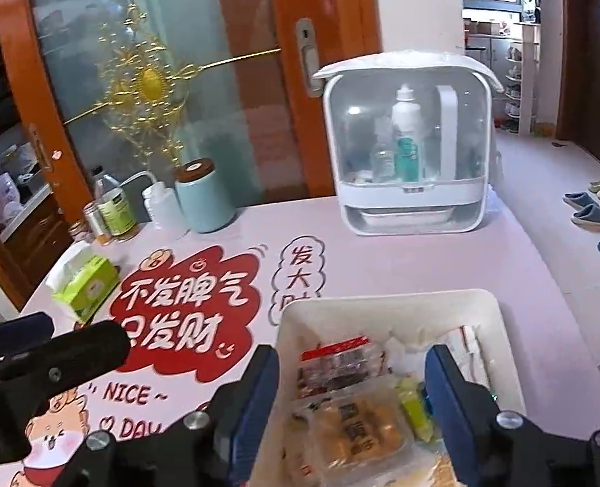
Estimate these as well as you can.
depth of the surface at (511,9) - 7 ft
distance camera to the surface at (547,191) - 6 ft
the surface at (171,302) camera range - 2 ft
the surface at (395,334)–the surface at (547,191) distance - 7 ft
the surface at (567,80) or the surface at (504,60) in front - the surface at (567,80)
